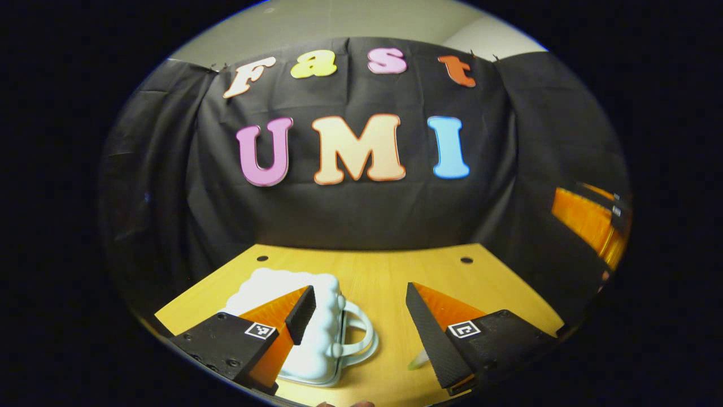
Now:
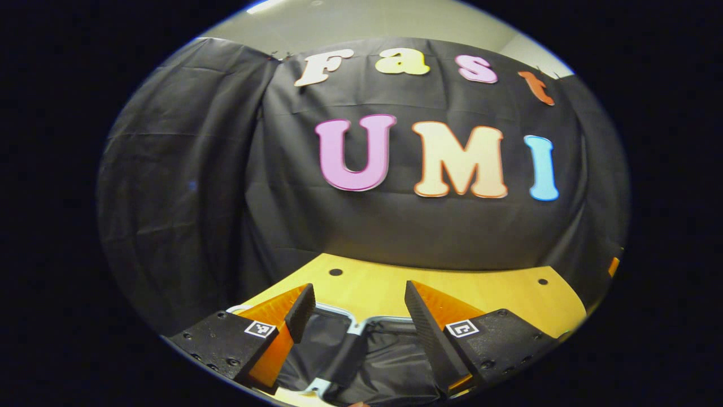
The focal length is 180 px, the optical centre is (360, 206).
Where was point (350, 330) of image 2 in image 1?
hidden
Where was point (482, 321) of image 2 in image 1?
on the gripper
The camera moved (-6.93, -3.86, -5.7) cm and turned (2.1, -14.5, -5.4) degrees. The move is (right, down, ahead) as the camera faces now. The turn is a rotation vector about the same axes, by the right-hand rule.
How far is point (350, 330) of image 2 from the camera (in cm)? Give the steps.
In image 1: hidden, so can't triangulate
Depth by eye ≈ 27.5 cm
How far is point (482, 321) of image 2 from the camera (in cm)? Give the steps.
In image 1: it moves with the camera, so can't triangulate
Depth by eye ≈ 6.0 cm
